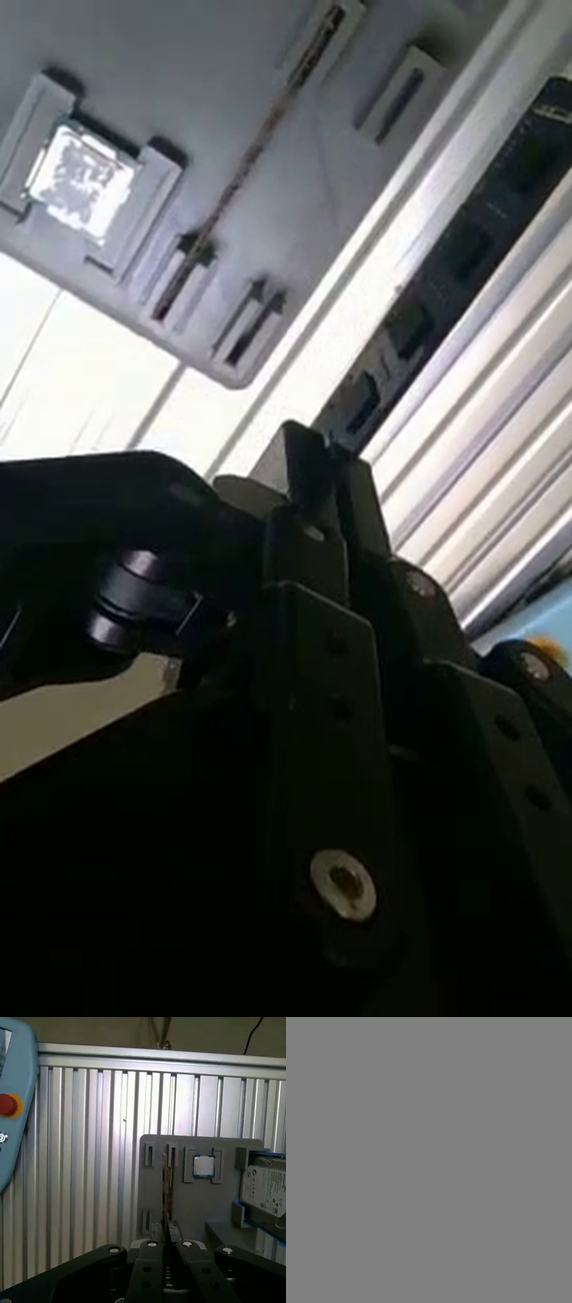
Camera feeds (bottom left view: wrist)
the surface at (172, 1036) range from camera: 1.059 m
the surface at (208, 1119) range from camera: 0.390 m
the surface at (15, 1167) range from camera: 0.389 m
